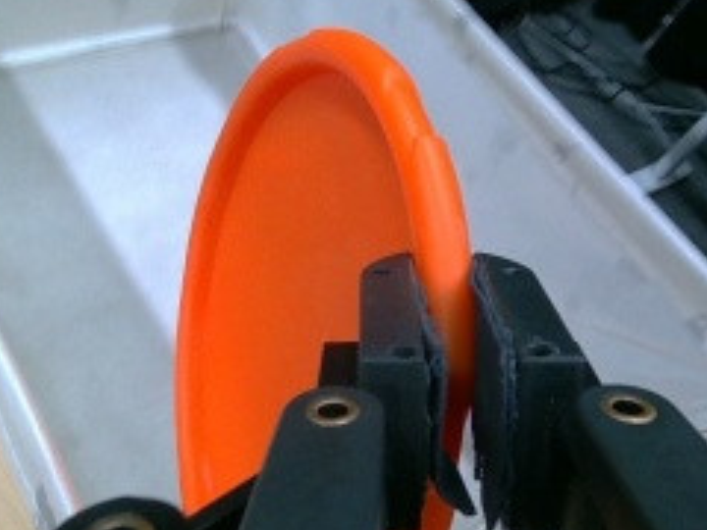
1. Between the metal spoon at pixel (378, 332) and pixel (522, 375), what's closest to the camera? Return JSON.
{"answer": null}
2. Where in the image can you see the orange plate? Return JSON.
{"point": [304, 307]}
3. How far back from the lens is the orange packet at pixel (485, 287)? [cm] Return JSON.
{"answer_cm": null}
